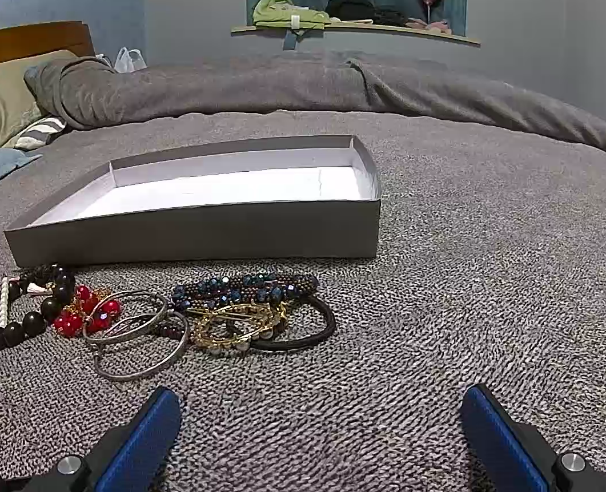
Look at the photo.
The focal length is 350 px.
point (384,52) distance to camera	202.3cm
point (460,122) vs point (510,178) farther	Point (460,122)
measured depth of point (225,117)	73.3cm
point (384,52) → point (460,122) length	168.6cm
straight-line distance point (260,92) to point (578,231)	72.9cm
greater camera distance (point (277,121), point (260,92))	Point (260,92)
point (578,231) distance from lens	23.2cm
